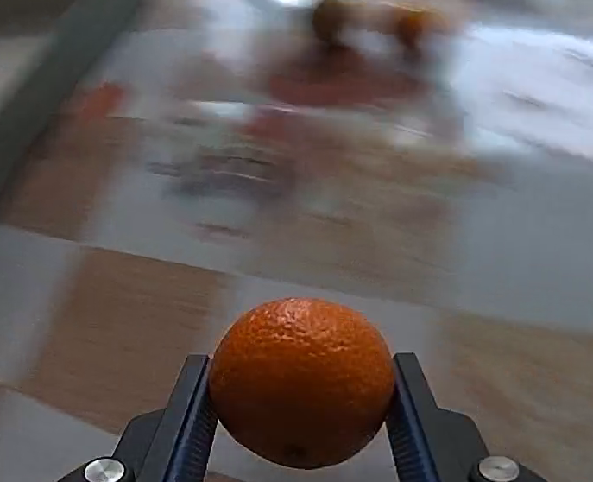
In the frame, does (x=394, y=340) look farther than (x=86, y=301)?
No

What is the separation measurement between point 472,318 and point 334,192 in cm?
6.3

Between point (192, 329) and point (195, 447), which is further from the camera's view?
point (192, 329)

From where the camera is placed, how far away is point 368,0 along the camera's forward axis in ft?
0.777

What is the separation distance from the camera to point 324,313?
0.348 feet

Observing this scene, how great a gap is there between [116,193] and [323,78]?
0.314 ft

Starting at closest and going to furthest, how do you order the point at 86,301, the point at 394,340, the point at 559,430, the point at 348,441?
the point at 348,441
the point at 559,430
the point at 394,340
the point at 86,301

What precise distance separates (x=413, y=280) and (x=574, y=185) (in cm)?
6.7

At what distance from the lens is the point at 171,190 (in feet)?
0.638

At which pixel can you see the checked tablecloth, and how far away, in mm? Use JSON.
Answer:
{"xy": [571, 339], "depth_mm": 137}

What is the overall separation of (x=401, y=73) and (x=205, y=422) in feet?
0.522

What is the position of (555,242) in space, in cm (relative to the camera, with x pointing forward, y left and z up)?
(15.4, -8.2, 0.0)

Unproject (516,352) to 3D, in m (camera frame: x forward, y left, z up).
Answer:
(0.139, -0.062, -0.032)

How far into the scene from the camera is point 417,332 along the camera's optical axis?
14.8 centimetres

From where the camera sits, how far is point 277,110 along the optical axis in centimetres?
20.6

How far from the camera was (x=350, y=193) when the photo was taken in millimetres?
178

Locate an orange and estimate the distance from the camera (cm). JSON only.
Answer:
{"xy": [304, 383], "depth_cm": 9.6}

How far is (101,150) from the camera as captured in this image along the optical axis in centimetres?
21.5

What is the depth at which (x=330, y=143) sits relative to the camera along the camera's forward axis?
191 mm
